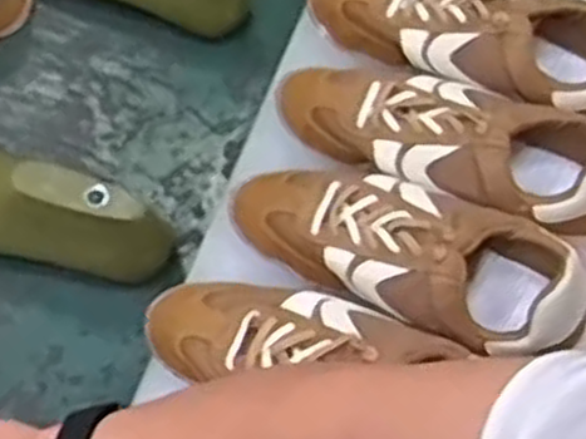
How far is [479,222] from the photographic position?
621 millimetres

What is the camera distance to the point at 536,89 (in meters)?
0.691

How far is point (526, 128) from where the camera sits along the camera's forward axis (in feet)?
2.218

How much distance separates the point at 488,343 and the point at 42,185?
12.12 inches

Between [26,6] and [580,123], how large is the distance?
0.454 m

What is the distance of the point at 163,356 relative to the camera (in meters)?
0.642

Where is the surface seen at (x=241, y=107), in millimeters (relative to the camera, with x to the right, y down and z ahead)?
(-41, -90, 794)

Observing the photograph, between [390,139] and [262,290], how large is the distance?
0.134 metres

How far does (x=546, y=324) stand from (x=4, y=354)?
0.379 m

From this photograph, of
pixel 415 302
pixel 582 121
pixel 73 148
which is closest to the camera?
pixel 415 302

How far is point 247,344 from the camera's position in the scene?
614mm

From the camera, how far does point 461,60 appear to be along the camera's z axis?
69.8 centimetres

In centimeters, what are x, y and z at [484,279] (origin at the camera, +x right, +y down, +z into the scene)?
(13.4, 4.1, 68.1)

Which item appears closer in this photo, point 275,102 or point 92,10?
point 275,102

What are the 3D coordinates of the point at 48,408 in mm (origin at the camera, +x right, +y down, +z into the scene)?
(-172, 133, 689)

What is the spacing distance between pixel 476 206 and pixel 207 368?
201mm

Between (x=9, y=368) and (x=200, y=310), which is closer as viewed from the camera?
(x=200, y=310)

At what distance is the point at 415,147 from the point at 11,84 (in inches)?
13.60

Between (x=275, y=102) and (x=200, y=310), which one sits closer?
(x=200, y=310)

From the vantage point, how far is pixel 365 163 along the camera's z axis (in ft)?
2.221

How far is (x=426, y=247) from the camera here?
2.012 ft

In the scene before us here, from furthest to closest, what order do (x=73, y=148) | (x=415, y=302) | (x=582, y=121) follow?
1. (x=73, y=148)
2. (x=582, y=121)
3. (x=415, y=302)

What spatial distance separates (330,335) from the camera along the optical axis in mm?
599
